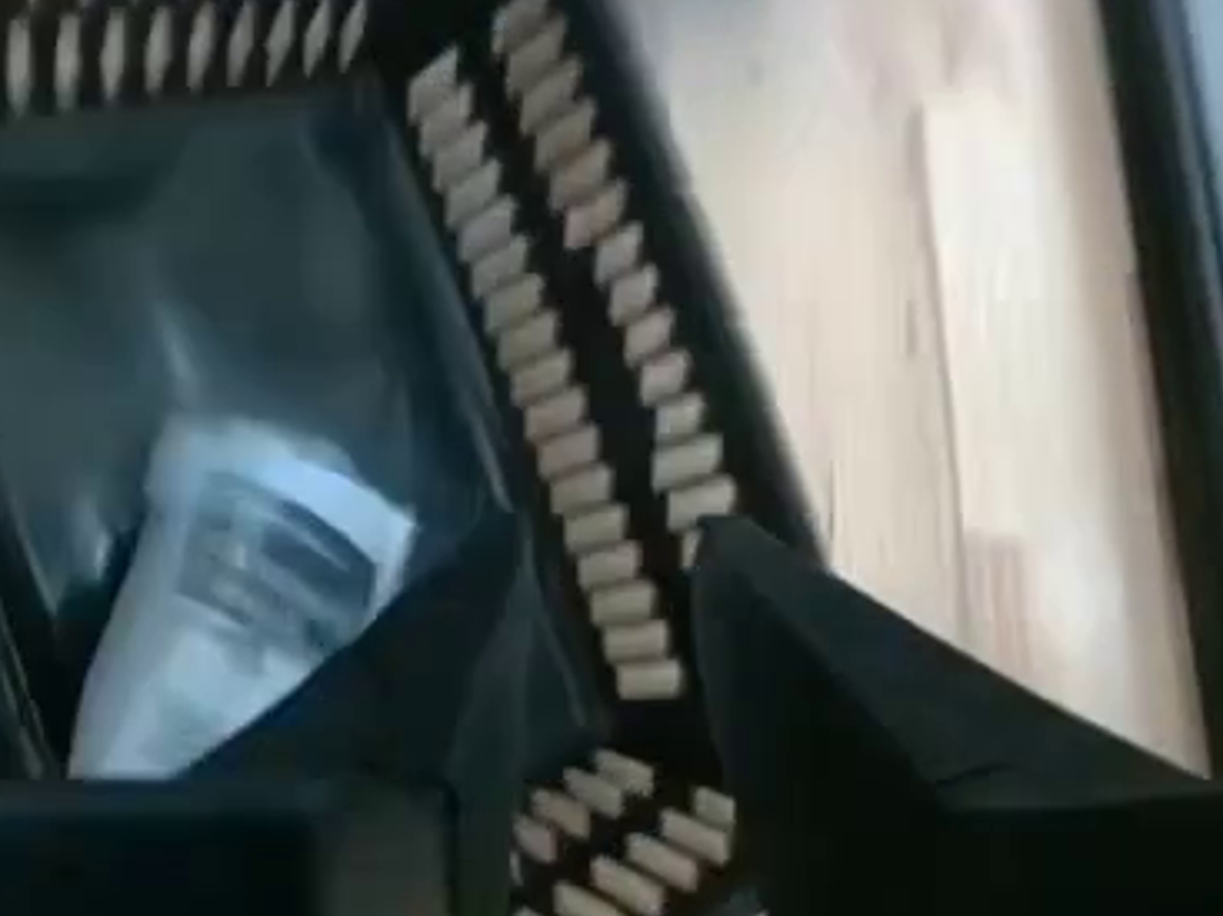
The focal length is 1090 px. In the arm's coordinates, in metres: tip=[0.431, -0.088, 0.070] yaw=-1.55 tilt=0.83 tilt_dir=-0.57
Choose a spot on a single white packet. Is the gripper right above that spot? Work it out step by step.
Single white packet: at (228, 567)
Spot straight below the gripper: (334, 604)
Gap right in the picture ≈ -0.017 m
Gap up in the picture ≈ 0.004 m
Picture right, in the arm's axes = (cos(yaw), sin(yaw)) = (cos(-1.55), sin(-1.55)) = (0.021, -1.000)
Picture up, in the arm's axes = (-sin(yaw), cos(yaw)) = (1.000, 0.021)
Move = gap right × picture right + gap up × picture up = -0.017 × (0.021, -1.000) + 0.004 × (1.000, 0.021) = (0.004, 0.017) m
Target = tip + move = (0.431, -0.088) + (0.004, 0.017) = (0.435, -0.071) m
Distance to move = √(0.004² + 0.017²) = 0.017 m
Lined up (within 0.02 m)? 0.017 < 0.02, so yes
